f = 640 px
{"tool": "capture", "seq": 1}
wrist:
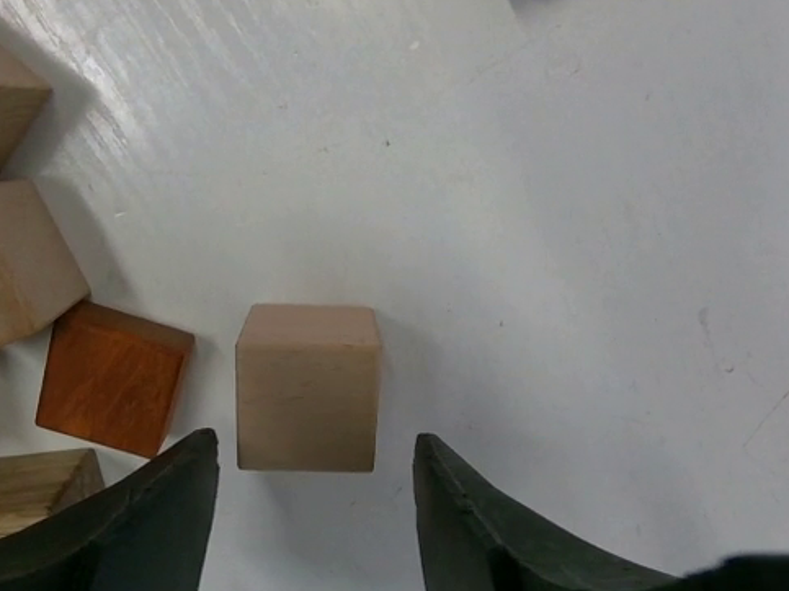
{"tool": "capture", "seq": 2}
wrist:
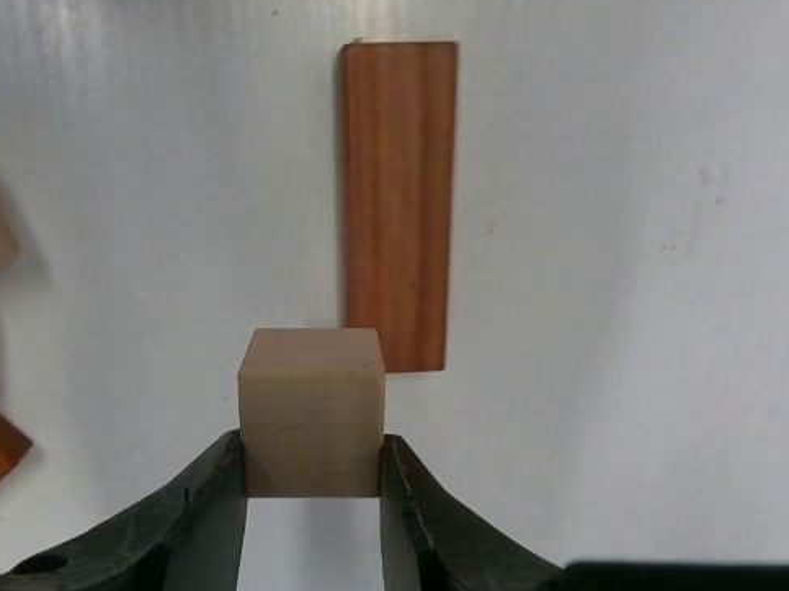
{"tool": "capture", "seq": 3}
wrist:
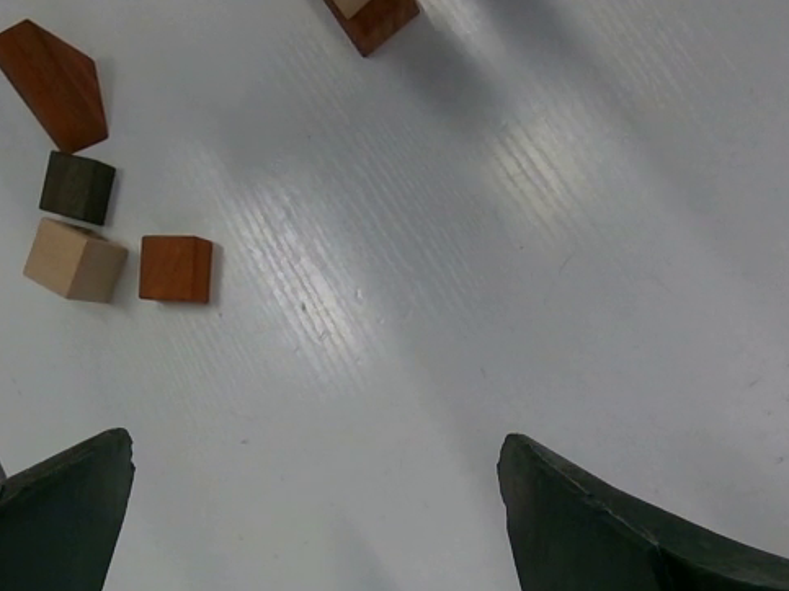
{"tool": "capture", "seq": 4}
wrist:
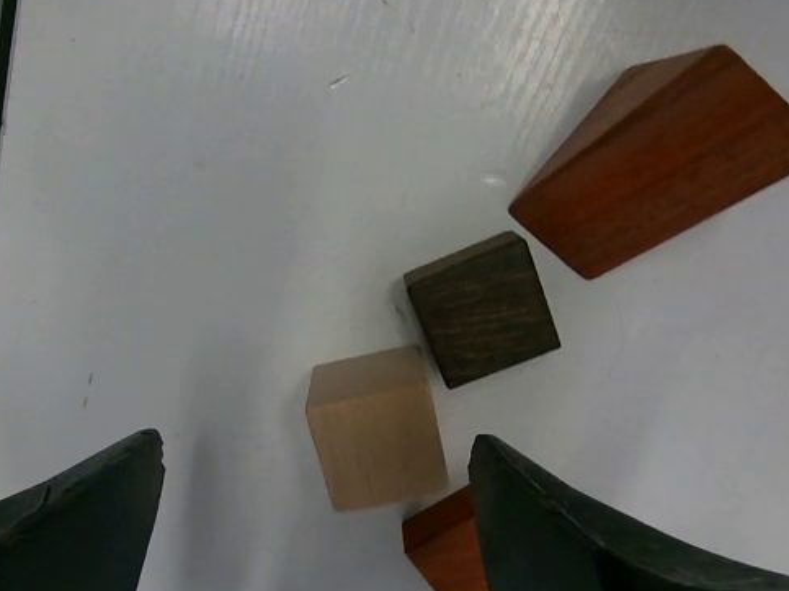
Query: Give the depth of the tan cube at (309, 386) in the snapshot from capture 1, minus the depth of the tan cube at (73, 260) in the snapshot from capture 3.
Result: -16.3cm.
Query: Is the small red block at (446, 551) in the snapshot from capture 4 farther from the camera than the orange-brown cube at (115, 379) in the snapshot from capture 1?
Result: Yes.
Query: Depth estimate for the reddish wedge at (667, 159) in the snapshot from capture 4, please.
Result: ~12.8cm.
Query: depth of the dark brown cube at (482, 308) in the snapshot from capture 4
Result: ~15.5cm.
